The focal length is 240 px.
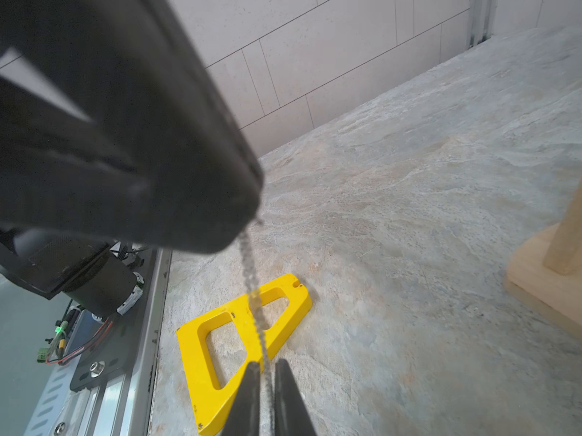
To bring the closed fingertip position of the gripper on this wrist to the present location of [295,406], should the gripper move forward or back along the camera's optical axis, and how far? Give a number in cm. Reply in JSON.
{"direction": "back", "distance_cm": 2.4}

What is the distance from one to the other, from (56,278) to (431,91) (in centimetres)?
59.8

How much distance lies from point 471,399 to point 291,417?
14.6cm

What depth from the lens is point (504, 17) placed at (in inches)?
21.61

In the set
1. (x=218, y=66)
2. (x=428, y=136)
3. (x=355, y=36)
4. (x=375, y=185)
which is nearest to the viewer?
(x=375, y=185)

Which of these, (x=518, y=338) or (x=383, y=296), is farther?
(x=383, y=296)

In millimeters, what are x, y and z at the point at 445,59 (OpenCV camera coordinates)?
(350, -338, 622)

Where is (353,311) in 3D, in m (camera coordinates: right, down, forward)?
(0.052, 0.076, 0.213)

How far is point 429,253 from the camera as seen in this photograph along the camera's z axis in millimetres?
232

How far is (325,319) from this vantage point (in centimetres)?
21.6

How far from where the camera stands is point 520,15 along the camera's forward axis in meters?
0.526

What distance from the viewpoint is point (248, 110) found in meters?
0.554

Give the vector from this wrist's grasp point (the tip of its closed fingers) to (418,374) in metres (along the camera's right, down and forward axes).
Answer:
(0.093, 0.042, 0.075)

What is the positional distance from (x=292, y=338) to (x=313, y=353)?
0.076ft

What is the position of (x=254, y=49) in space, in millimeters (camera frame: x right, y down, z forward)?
(-77, -317, 506)

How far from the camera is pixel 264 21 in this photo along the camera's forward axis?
49.1cm

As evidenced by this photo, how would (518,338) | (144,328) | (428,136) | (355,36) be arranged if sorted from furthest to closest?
(355,36)
(428,136)
(144,328)
(518,338)

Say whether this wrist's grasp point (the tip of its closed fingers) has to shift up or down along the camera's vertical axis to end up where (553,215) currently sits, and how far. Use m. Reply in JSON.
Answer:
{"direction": "up", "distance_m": 0.057}

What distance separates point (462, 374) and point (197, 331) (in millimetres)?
213

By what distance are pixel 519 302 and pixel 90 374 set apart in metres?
0.384

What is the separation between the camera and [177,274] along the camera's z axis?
0.335 meters

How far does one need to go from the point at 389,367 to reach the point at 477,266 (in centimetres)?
10.7

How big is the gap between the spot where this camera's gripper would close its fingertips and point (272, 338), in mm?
119

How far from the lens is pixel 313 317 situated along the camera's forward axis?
22.1 centimetres

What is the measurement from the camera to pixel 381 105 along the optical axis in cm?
49.5

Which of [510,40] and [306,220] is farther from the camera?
[510,40]

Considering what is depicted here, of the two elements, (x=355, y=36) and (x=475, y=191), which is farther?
(x=355, y=36)
